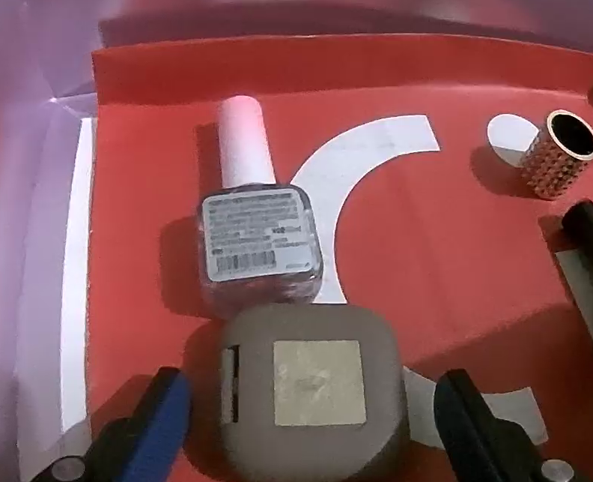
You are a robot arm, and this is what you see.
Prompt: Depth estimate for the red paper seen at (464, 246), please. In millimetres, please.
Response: about 160 mm

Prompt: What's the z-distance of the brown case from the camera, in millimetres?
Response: about 108 mm

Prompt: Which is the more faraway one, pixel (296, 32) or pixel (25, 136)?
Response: pixel (296, 32)

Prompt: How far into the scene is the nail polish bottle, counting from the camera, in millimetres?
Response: about 128 mm

